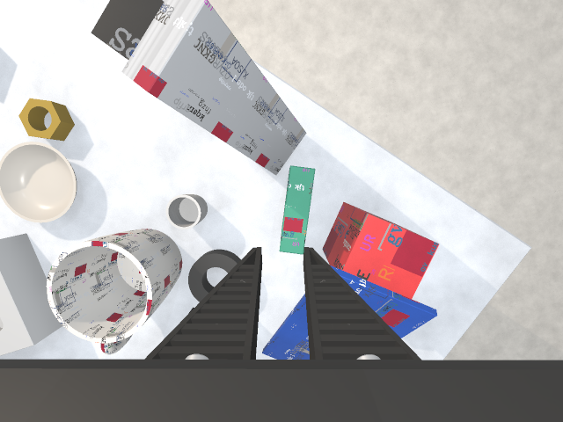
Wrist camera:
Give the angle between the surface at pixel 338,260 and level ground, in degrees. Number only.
90
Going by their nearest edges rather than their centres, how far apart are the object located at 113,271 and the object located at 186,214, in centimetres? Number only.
2.2
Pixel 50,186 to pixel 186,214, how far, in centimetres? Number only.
15.6
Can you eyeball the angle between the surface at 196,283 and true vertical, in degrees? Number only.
90
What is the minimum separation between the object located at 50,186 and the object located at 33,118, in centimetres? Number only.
0.5
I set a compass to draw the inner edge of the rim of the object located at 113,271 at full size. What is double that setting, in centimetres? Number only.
8.3
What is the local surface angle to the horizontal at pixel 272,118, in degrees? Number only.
65
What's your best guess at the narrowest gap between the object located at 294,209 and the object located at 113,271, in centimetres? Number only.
11.4
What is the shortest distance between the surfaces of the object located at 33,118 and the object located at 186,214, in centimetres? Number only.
14.1
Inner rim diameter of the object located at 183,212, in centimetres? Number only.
3.1
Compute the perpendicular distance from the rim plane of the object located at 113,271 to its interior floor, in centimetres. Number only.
8.7
